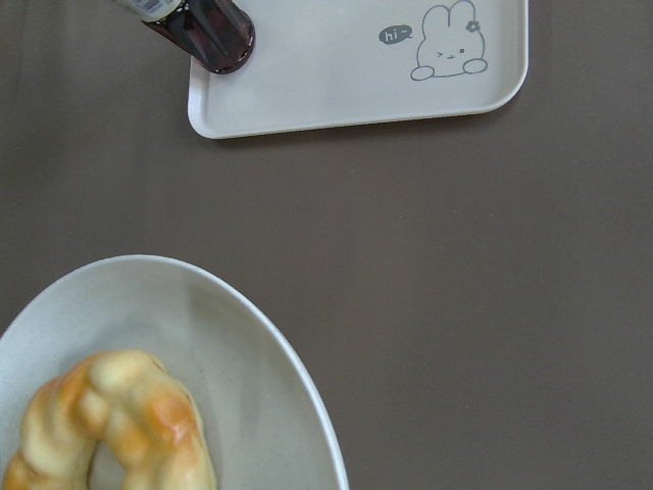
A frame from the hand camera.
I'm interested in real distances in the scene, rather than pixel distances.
Euclidean distance pixel (x=633, y=315) to pixel (x=479, y=275)	10.2 cm
which farther pixel (x=61, y=45) or pixel (x=633, y=315)	Pixel (x=61, y=45)
pixel (x=246, y=305) observed depth	19.1 cm
line length pixel (x=192, y=95) to pixel (x=612, y=337)	41.2 cm
sensor-to-pixel (x=523, y=167) distance	35.0 cm
depth to pixel (x=612, y=337)	31.7 cm
